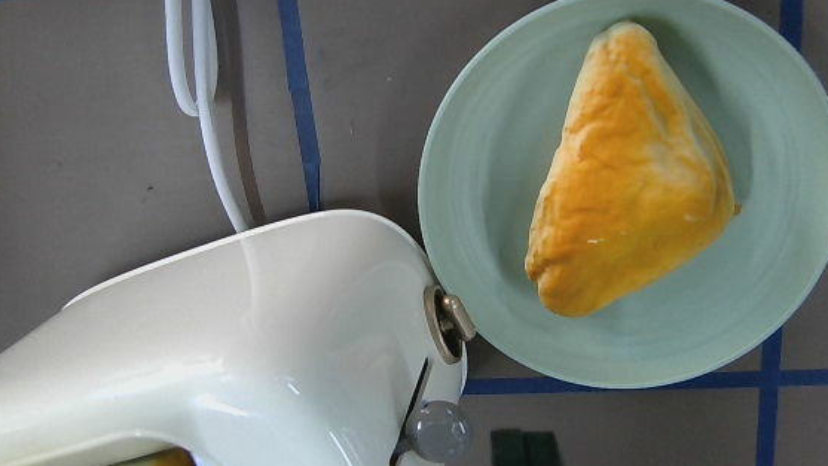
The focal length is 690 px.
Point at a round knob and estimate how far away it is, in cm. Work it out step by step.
Location: (436, 426)
Edges: (405, 431), (470, 431)
Apparent span = 470 − 405 = 65 px
Physical span ≈ 2.4 cm
Distance = focal length × physical span / apparent span = 690 × 2.4 / 65 = 25.5 cm
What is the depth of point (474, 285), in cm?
36.0
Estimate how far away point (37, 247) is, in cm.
39.7
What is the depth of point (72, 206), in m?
0.385
